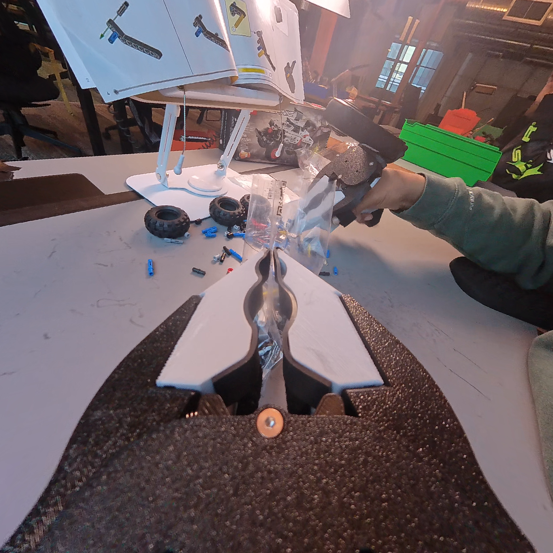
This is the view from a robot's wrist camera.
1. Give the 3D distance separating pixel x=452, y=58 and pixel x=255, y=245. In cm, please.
674.0 centimeters
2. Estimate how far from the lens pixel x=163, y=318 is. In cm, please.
22.8 centimeters
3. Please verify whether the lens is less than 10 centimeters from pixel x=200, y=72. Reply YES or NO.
NO
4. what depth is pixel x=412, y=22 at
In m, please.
3.997 meters
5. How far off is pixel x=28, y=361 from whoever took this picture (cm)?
17.6 centimeters
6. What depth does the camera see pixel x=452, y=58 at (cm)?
436.4 centimeters
